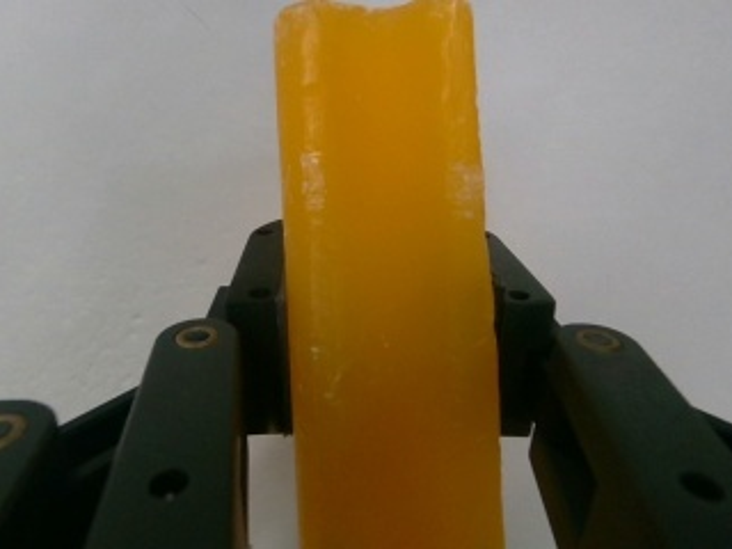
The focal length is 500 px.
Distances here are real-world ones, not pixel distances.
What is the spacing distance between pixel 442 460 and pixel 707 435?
35 millimetres

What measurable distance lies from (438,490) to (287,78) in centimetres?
7.0

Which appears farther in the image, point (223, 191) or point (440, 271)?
point (223, 191)

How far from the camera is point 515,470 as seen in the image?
13.4 cm

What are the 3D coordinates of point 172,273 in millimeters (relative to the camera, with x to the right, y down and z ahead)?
(-56, 0, 139)

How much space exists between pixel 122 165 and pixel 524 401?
0.125 m

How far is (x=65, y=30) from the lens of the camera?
0.145 m

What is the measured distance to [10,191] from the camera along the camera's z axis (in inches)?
5.50

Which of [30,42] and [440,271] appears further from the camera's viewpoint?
[30,42]

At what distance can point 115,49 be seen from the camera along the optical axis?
14.5cm

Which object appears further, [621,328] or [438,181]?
[621,328]

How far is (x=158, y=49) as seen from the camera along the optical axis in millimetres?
146

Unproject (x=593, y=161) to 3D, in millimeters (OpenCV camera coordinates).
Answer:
(66, -33, 149)

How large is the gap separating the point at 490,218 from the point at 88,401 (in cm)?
12.6

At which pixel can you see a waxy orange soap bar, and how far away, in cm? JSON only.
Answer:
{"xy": [383, 284], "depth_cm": 7.8}

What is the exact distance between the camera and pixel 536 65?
0.493 ft

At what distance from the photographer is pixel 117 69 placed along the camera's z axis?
0.144 meters

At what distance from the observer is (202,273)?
140mm
